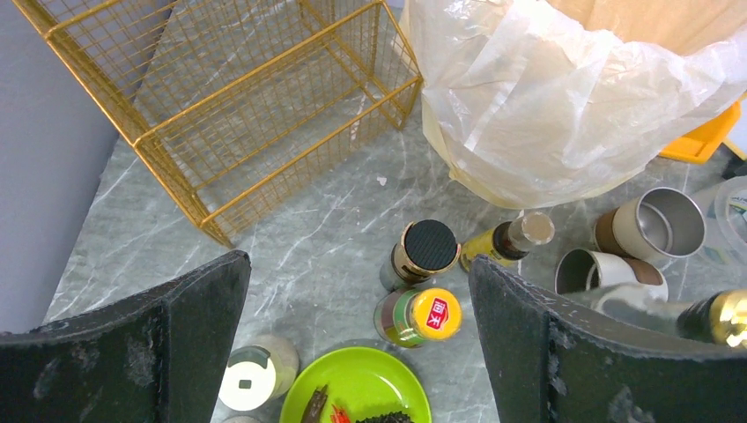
Which side of the small bottle at 506,242 is its far side from the gripper, right or left, as the camera sees it? Answer: right
Which half of the picture would contain the small bottle at 506,242, right or left, after a flip that keeps the left and right edges where they are? Answer: right
